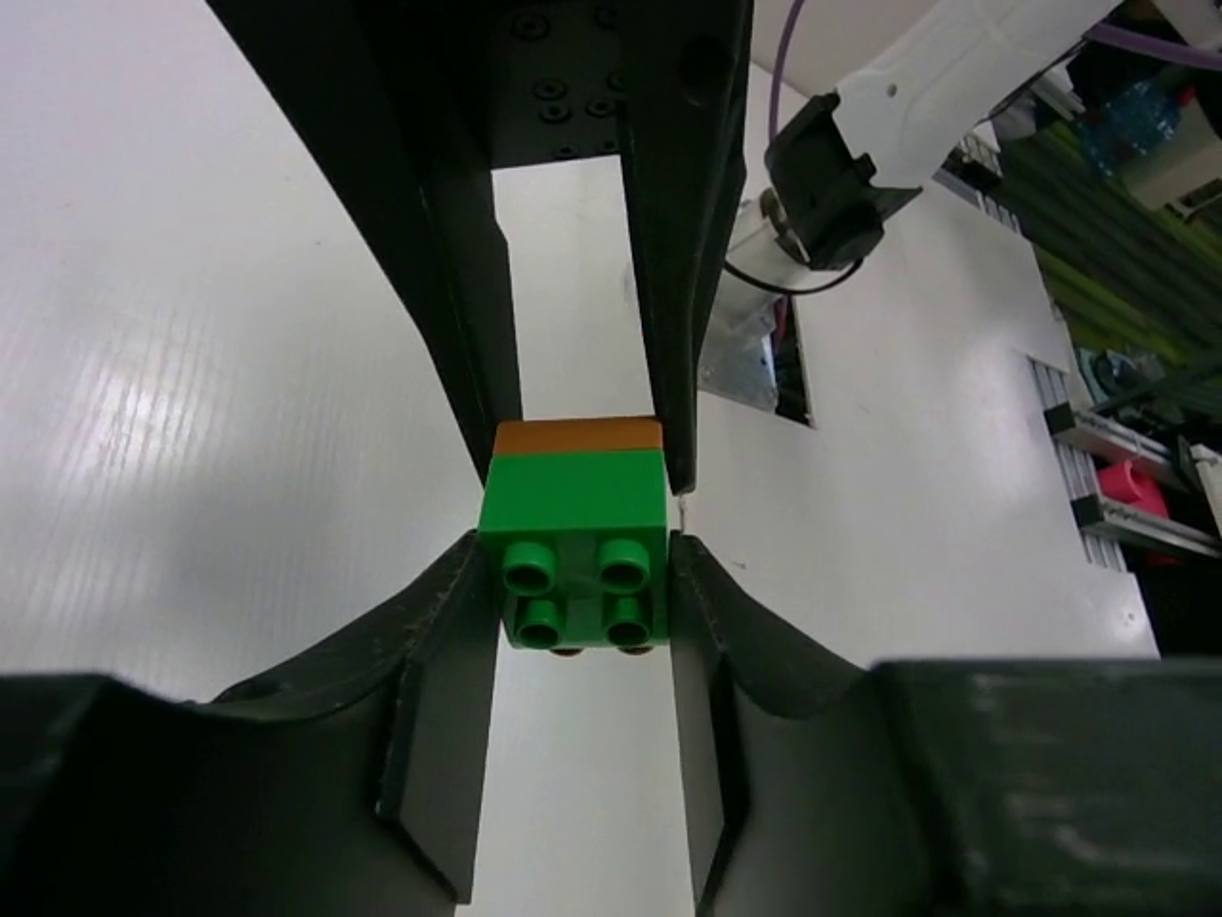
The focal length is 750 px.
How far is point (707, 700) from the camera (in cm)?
8.7
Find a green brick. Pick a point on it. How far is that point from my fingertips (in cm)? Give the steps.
Where the fingertips would meet: pixel (584, 552), depth ≈ 14.9 cm
Green brick: pixel (573, 543), depth ≈ 12.6 cm
Forward = object depth - fingertip depth = 12.6 - 14.9 = -2.3 cm
Right of the fingertips ≈ -0.1 cm
Down from the fingertips ≈ -0.4 cm
Total distance = √(forward² + right² + down²) = √((-2.3)² + (-0.1)² + (-0.4)²) = 2.3 cm
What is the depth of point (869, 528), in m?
0.56
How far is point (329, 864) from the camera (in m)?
0.06
